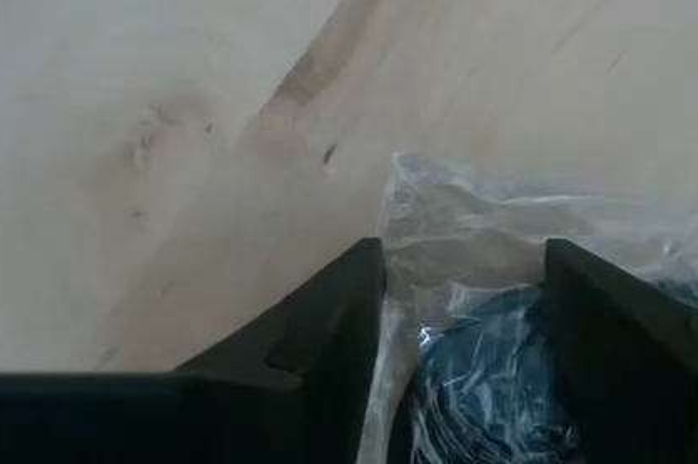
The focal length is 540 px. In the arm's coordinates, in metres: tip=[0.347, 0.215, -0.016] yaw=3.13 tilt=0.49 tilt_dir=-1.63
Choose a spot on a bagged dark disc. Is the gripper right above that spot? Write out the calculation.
Bagged dark disc: at (493, 383)
Spot straight below the gripper: (470, 262)
Gap right in the image ~ 0.003 m
Gap up in the image ~ -0.022 m
Image right, in the arm's axes = (cos(yaw), sin(yaw)) = (cos(3.13), sin(3.13)) = (-1.000, 0.012)
Image up, in the arm's axes = (-sin(yaw), cos(yaw)) = (-0.012, -1.000)
Move = gap right * image right + gap up * image up = 0.003 * (-1.000, 0.012) + (-0.022) * (-0.012, -1.000) = (-0.003, 0.022) m
New position = tip + move = (0.347, 0.215) + (-0.003, 0.022) = (0.344, 0.237) m
Length of the move = sqrt((-0.003)**2 + 0.022**2) = 0.022 m
Lined up (within 0.02 m)? 0.022 >= 0.02, so no
